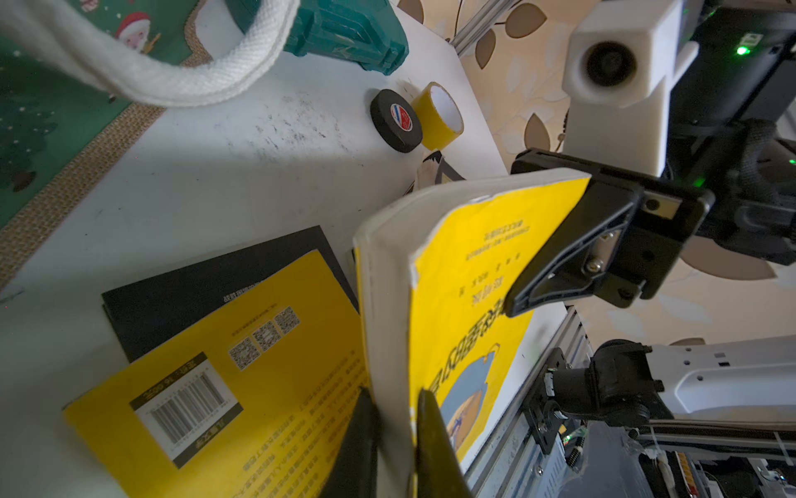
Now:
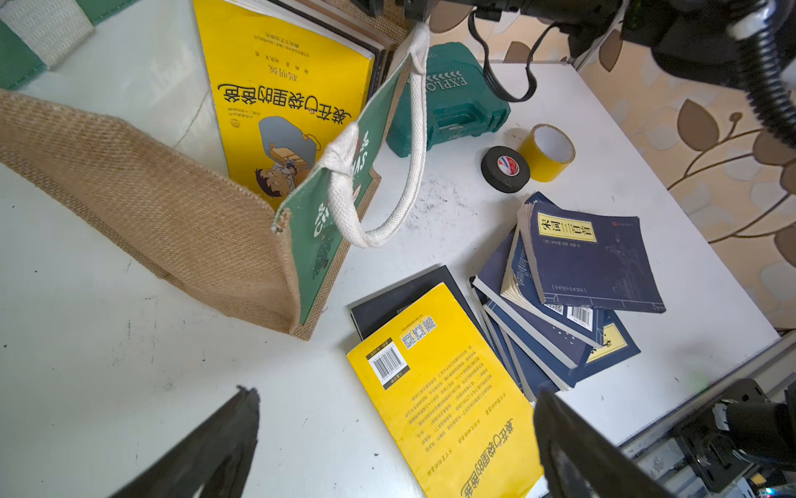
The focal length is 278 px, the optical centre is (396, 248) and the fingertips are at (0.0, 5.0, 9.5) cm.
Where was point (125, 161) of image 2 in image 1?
out of view
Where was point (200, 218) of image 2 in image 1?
out of view
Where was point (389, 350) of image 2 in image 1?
[197, 380]
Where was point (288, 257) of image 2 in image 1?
out of view
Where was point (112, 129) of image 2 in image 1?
out of view
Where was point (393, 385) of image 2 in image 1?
[201, 453]
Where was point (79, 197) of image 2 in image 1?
out of view
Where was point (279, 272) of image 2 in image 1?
out of view
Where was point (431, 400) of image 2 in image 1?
[282, 459]
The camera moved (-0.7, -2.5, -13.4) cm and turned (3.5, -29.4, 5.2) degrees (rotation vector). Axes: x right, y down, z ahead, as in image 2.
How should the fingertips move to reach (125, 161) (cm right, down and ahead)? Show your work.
Same point in image 1: out of view, so can't triangulate
Depth ≈ 12.9 cm
Right of the camera ≈ -12.6 cm
Down from the camera ≈ -3.8 cm
From the fingertips = (right, down, depth) − fingertips = (-12.6, -3.8, 12.9) − (0.0, 5.0, 9.5) = (-12.6, -8.8, 3.4) cm
Is that point where the fingertips would close? no
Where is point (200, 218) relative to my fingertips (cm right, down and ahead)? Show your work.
Same point in image 1: out of view, so can't triangulate
Depth ≈ 14.9 cm
Right of the camera = (x − centre x) × depth ÷ focal length = (200 − 396) × 14.9 ÷ 278 = -10.5 cm
Down from the camera = (y − centre y) × depth ÷ focal length = (218 − 248) × 14.9 ÷ 278 = -1.6 cm
From the fingertips = (right, down, depth) − fingertips = (-10.5, -1.6, 14.9) − (0.0, 5.0, 9.5) = (-10.5, -6.6, 5.4) cm
Is that point where the fingertips would close? no
